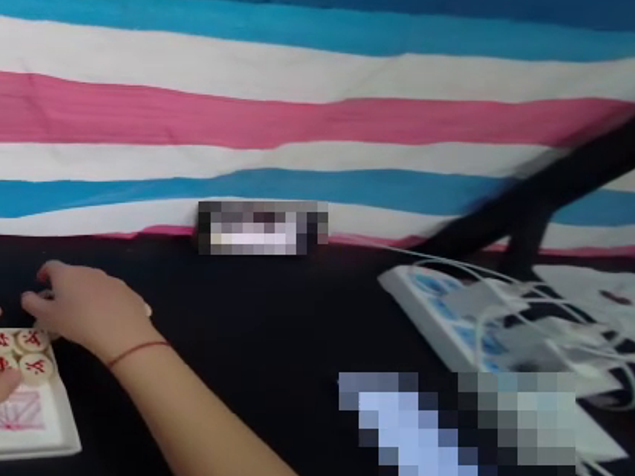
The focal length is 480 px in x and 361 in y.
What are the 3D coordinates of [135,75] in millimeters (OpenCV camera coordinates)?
(-95, -145, 337)

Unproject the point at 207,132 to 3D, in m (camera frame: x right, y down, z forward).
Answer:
(-0.066, -0.113, 0.451)

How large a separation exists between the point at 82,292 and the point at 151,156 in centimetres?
17.5

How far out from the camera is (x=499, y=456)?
62.5cm

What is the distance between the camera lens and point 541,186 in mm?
801

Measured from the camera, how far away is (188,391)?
0.340 meters

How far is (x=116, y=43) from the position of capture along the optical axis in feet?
0.990

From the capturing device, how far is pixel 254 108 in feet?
1.495

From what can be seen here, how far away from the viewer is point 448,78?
1.660 feet

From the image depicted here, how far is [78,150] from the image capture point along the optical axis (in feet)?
1.257

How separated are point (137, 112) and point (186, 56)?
0.233 feet

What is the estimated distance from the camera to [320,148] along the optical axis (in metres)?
0.570

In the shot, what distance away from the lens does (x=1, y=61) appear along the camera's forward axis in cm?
27.3

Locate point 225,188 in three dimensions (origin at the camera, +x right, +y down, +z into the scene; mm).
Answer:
(-72, -64, 598)

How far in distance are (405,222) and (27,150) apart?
0.540m
